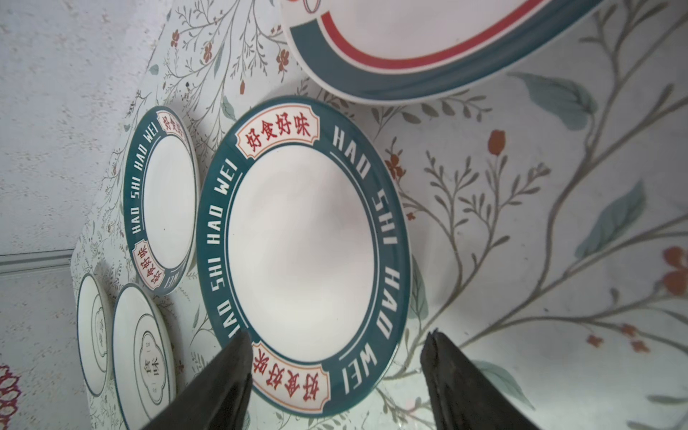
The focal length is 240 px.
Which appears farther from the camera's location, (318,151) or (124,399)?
(124,399)

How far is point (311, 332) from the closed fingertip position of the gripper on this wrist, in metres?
0.073

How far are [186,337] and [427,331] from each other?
0.261 m

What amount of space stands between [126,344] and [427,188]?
0.443 m

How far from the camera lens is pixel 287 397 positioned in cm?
15.2

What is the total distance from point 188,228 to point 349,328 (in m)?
0.205

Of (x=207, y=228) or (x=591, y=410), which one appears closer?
(x=591, y=410)

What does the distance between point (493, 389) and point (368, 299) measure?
7.3 centimetres

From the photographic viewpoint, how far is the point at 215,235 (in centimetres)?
20.3

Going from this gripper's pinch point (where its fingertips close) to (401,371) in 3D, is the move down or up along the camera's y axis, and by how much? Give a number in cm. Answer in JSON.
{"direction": "down", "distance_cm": 2.9}

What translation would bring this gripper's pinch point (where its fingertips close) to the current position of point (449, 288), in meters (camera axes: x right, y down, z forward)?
(0.051, -0.016, 0.020)

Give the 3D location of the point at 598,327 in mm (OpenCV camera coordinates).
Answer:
(94, 40, 88)

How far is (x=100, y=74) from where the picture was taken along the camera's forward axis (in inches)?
13.21

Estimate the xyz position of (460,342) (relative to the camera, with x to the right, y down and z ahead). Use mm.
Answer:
(56, 57, 113)

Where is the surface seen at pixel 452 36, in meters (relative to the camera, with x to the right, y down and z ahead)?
(0.051, -0.073, 0.109)

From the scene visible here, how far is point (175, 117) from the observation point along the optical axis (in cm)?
23.3

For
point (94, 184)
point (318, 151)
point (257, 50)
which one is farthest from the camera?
point (94, 184)

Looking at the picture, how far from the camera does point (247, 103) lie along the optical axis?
0.199 metres

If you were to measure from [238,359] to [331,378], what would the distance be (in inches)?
2.99

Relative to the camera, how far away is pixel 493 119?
0.104 meters

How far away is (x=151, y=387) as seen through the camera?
0.976ft

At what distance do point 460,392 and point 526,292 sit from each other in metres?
0.052

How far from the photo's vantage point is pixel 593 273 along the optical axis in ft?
0.289

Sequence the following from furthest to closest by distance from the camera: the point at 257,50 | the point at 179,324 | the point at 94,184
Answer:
the point at 94,184, the point at 179,324, the point at 257,50

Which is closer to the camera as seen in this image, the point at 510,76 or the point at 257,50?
the point at 510,76

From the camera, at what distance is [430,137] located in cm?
11.9

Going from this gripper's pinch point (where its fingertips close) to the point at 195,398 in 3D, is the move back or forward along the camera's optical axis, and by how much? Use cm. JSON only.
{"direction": "back", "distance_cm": 3.2}
